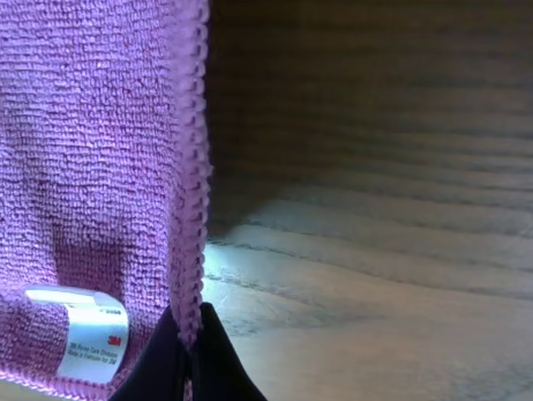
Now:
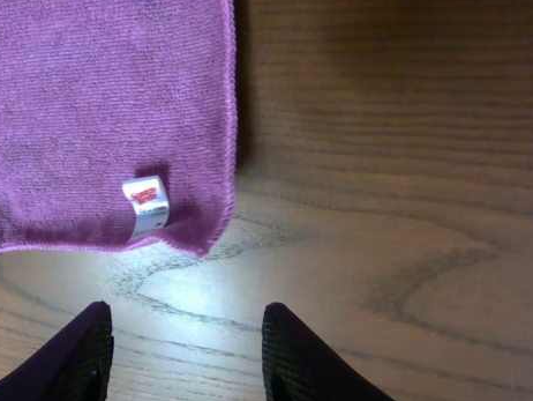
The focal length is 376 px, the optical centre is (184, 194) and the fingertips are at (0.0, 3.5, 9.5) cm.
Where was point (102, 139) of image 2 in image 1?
out of view
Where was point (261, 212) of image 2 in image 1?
[291, 281]
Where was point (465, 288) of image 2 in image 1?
out of view
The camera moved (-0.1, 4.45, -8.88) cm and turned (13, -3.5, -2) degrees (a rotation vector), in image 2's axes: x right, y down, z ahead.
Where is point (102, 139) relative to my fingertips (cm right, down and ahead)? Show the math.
Match in image 1: out of view, so can't triangulate
Depth ≈ 20.0 cm
Right of the camera = (x − centre x) × depth / focal length = (102 − 184) × 20.0 / 376 = -4.4 cm
Down from the camera = (y − centre y) × depth / focal length = (139 − 194) × 20.0 / 376 = -2.9 cm
From the fingertips = (right, down, depth) − fingertips = (-4.4, -2.9, 20.0) − (0.0, 3.5, 9.5) = (-4.4, -6.4, 10.5) cm
Between the fingers? no
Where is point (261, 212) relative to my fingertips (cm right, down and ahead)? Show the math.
Match in image 1: (291, 281)
Lens distortion: small
With the camera's turn undone = (291, 281) rotated by (-13, 3.5, 2) degrees = (322, 385)
Shift in y = 385 − 212 = 173 px
Pixels from centre = 385 − 194 = 191 px
Depth = (focal length × move down − pixels from centre × move ahead) / shift = (376 × 4.45 − 191 × (-8.88)) / 173 = (1673.2 − (-1696.08)) / 173 = 3369.28 / 173 = 19.5 cm
Right of the camera = (x − centre x) × depth / focal length = (261 − 184) × 19.5 / 376 = 4.0 cm
Down from the camera = (y − centre y) × depth / focal length = (212 − 194) × 19.5 / 376 = 0.9 cm
From the fingertips = (right, down, depth) − fingertips = (4.0, 0.9, 19.5) − (0.0, 3.5, 9.5) = (4.0, -2.6, 10.0) cm
Between the fingers? no
